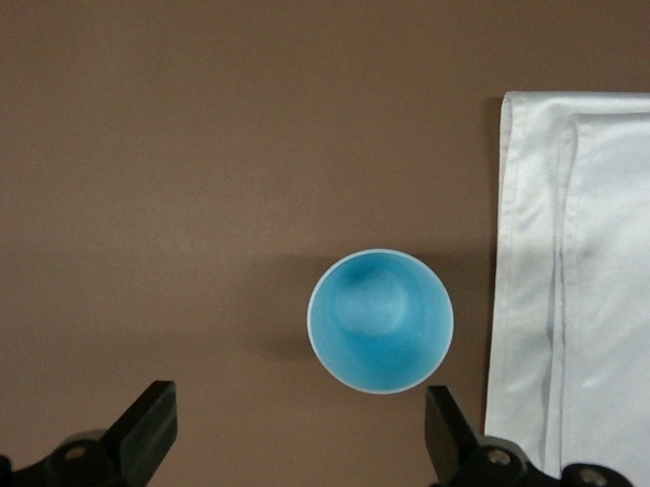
What distance separates pixel (120, 124) from the camera? A rough figure will do. Use a full sentence.
=> Relative to the camera, pixel (120, 124) sits at a depth of 0.32 m.
What is the distance between the camera and pixel (502, 188)? A rough figure will do. Use a full sentence.
=> The distance between the lens and pixel (502, 188) is 0.30 m.
From where this photo was taken, how far away is pixel (395, 420)? A rough figure will do. Use a full sentence.
=> Measured from the camera, pixel (395, 420) is 0.30 m away.
How long would a straight line from pixel (620, 370) to pixel (188, 26) be? A rough figure will do. Use a full sentence.
=> The Euclidean distance from pixel (620, 370) to pixel (188, 26) measures 0.40 m.
If I drew a straight line from pixel (502, 188) to pixel (503, 337), how long would it be? A rough figure will do. Use a full sentence.
=> In the real scene, pixel (502, 188) and pixel (503, 337) are separated by 0.11 m, point to point.
Give the depth of pixel (620, 370) relative to the camera. A rough figure will do. Use a full sentence.
=> Pixel (620, 370) has a depth from the camera of 0.30 m.
